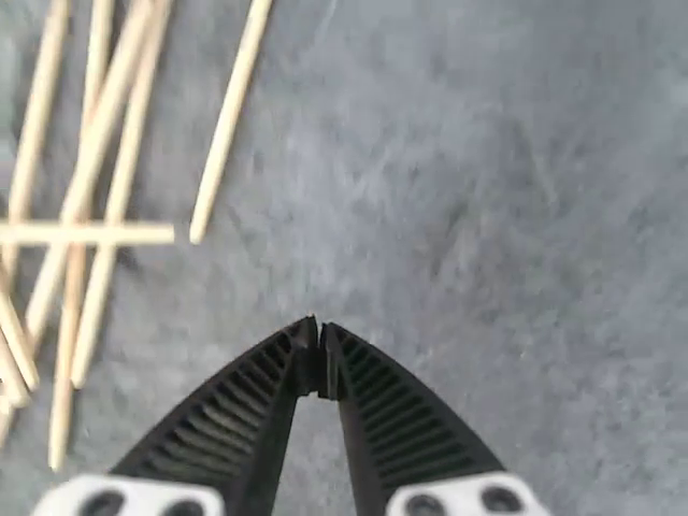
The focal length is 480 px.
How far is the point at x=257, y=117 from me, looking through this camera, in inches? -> 7.2 inches from the camera.
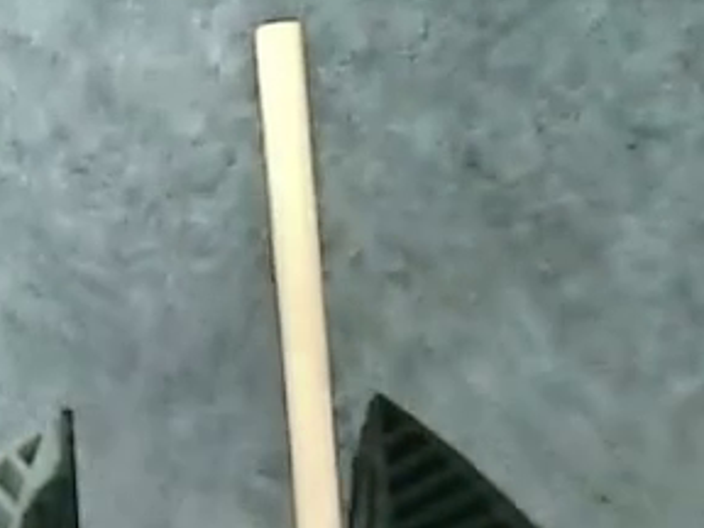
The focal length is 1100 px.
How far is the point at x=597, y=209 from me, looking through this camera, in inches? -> 6.2 inches from the camera.
